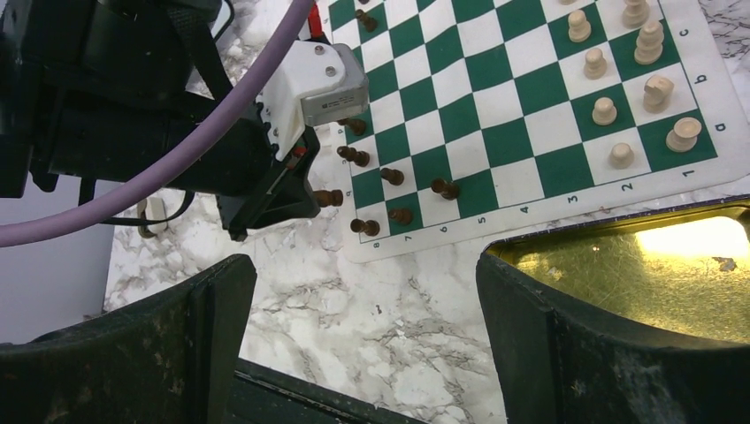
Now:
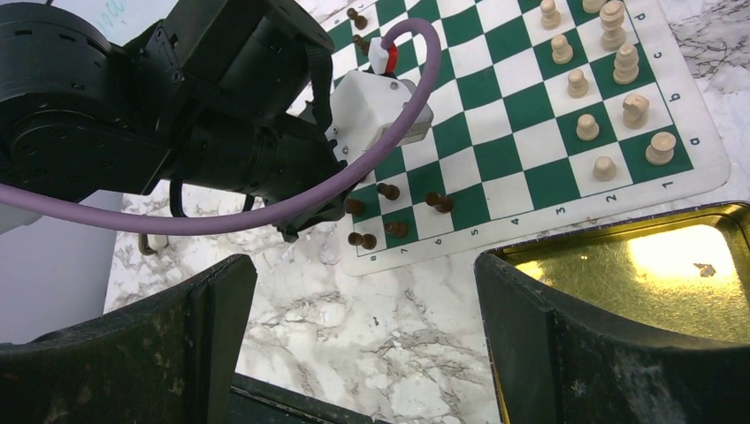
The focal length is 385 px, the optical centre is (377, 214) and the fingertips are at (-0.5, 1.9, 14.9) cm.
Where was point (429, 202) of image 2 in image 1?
[434, 188]
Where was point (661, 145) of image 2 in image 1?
[685, 131]
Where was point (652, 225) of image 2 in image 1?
[669, 216]
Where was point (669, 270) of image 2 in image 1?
[685, 264]
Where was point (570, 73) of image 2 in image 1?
[587, 52]
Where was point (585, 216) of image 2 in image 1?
[598, 206]
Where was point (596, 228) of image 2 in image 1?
[612, 219]
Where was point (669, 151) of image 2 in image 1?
[692, 138]
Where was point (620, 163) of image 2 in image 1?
[638, 150]
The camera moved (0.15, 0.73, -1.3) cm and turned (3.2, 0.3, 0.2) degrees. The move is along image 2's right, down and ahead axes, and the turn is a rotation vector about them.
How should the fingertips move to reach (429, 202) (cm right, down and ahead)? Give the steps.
Same point in image 1: (434, 188)
Lens distortion: small
Without the rotation = (434, 188) rotated by (-3.2, -0.3, -0.2) degrees = (432, 209)
Shift in y = 209 - 202 = 7 px, too small to triangulate
Estimated depth ≈ 34.6 cm
Right of the camera = (x - centre x) × depth / focal length = (429 - 377) × 34.6 / 385 = 4.7 cm
Down from the camera = (y - centre y) × depth / focal length = (202 - 214) × 34.6 / 385 = -1.1 cm
Offset = (right, down, depth) - fingertips = (4.7, -1.1, 34.6) - (-0.5, 1.9, 14.9) = (5.2, -3.0, 19.7) cm
Between the fingers? no
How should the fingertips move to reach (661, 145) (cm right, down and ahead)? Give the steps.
Same point in image 1: (685, 131)
Lens distortion: small
Without the rotation = (685, 131) rotated by (-3.2, -0.3, -0.2) degrees = (678, 153)
Shift in x = 678 - 661 = 17 px
Pixels from centre = 678 - 377 = 301 px
Depth = (focal length × move right - pixels from centre × move ahead) / shift = (385 × 0.15 - 301 × (-1.3)) / 17 = (57.75 - (-391.3)) / 17 = 449.05 / 17 = 26.4 cm
Right of the camera ≈ 19.8 cm
Down from the camera ≈ -4.8 cm
Offset = (right, down, depth) - fingertips = (19.8, -4.8, 26.4) - (-0.5, 1.9, 14.9) = (20.3, -6.7, 11.5) cm
Between the fingers? no
